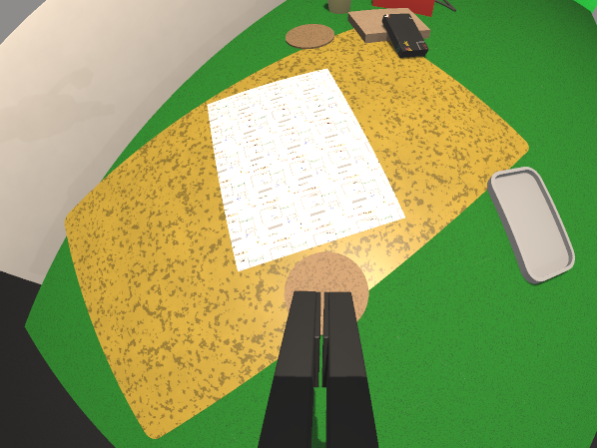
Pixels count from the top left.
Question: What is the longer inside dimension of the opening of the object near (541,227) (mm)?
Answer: roughly 148 millimetres

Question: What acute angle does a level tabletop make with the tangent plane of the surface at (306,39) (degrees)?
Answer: roughly 0°

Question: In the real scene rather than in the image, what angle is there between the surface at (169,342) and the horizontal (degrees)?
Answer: roughly 0°

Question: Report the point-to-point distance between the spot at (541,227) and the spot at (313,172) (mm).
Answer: roughly 321 millimetres

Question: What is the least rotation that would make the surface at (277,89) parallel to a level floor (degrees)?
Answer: roughly 0°

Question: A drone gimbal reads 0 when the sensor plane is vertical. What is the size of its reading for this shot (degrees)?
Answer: roughly 66°

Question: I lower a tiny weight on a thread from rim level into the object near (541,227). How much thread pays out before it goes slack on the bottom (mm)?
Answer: roughly 9 millimetres

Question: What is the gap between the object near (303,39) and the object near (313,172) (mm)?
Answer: roughly 71 millimetres

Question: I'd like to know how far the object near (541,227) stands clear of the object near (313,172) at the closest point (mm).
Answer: roughly 129 millimetres

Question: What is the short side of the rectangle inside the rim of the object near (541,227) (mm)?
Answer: roughly 88 millimetres

